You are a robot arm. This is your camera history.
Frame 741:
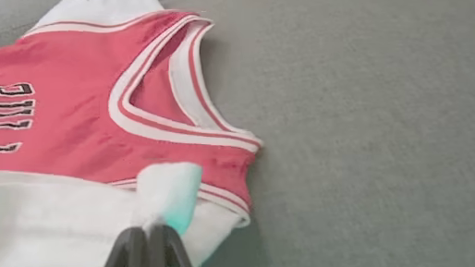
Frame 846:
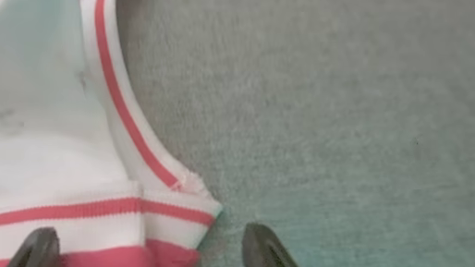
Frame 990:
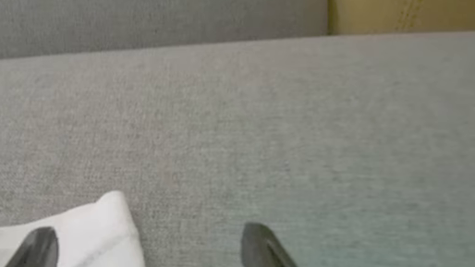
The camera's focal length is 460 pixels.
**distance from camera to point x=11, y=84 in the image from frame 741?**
About 356 millimeters.

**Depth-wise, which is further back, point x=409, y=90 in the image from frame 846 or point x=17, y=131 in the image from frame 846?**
Point x=409, y=90 in the image from frame 846.

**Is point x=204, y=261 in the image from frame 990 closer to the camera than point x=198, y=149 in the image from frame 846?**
Yes.

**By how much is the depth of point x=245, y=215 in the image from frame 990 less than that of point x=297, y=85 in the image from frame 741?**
178 millimeters.

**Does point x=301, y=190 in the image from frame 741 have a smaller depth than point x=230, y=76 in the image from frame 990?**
No.

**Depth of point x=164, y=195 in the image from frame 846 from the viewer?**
About 122 millimeters.

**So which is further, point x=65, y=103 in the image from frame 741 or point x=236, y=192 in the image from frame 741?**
Point x=65, y=103 in the image from frame 741.

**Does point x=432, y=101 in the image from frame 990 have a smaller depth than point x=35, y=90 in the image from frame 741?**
Yes.

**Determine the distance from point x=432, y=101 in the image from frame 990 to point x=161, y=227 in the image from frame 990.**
About 107 millimeters.

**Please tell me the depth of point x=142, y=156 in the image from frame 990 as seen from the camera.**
About 149 millimeters.

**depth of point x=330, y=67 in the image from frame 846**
About 168 millimeters.

